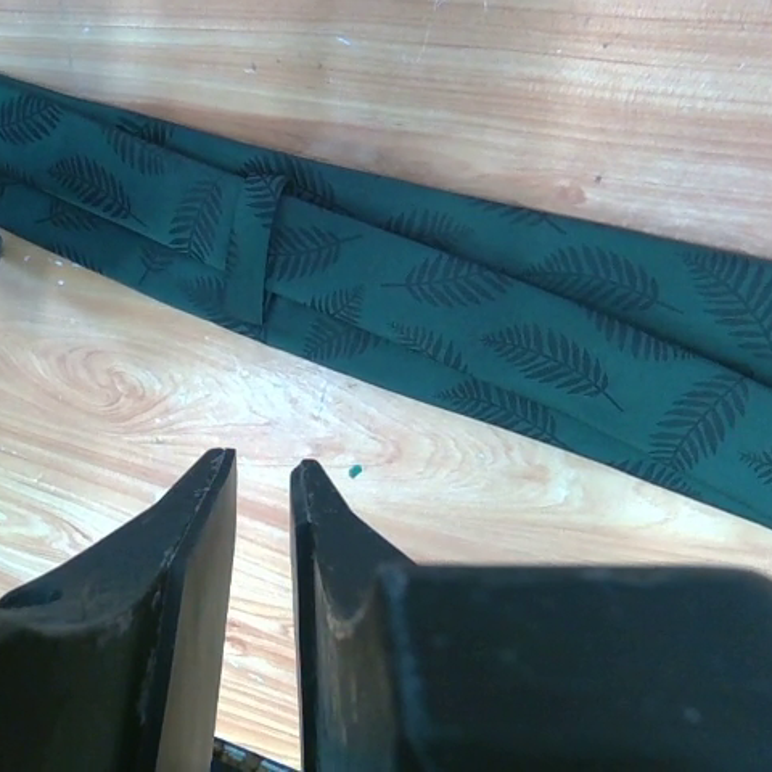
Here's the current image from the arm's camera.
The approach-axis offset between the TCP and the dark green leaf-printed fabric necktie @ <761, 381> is 0.04 m.
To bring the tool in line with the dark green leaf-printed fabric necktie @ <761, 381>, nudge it right.
